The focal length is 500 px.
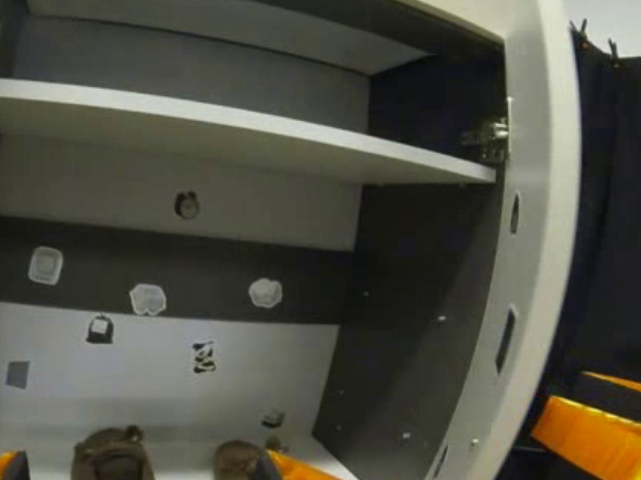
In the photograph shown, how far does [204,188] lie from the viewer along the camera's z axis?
607 mm

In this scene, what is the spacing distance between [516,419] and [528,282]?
140 millimetres

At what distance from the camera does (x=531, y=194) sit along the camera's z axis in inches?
17.77

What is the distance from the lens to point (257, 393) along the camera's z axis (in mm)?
671

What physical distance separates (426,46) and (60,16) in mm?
440

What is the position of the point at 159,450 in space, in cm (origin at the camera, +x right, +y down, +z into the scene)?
(-19.9, 32.8, 58.4)

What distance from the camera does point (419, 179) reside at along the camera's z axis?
1.898 ft

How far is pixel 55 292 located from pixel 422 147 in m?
0.508

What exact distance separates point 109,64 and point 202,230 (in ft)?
0.879

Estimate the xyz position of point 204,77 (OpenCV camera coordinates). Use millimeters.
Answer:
(-136, -236, 580)

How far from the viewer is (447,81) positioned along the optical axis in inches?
22.25

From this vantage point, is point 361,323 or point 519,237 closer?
point 519,237

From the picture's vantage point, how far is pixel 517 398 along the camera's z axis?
0.402 m

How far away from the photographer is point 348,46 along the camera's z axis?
22.82 inches

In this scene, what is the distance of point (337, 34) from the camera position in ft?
1.780

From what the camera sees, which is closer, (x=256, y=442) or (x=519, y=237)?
(x=519, y=237)

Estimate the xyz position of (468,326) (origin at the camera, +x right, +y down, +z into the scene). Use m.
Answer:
(0.167, 0.101, 0.512)

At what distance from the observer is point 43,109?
33.8 cm

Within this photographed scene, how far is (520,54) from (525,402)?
37.6 cm

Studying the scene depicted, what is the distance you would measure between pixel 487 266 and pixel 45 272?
513 millimetres

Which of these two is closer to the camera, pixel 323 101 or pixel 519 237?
pixel 519 237
